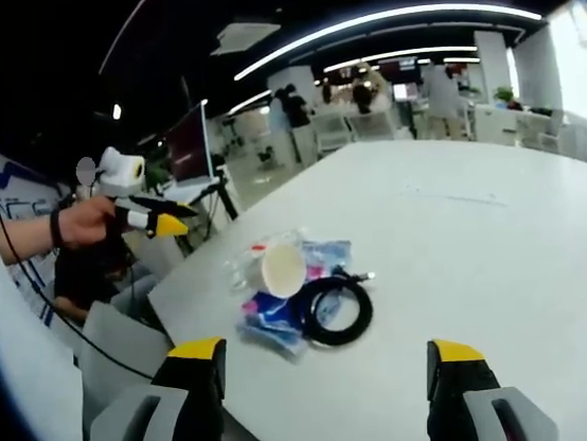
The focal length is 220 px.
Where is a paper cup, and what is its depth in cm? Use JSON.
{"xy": [276, 274], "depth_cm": 28.3}
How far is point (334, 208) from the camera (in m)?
0.563
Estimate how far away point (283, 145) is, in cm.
383.3
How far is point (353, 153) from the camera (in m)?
0.984
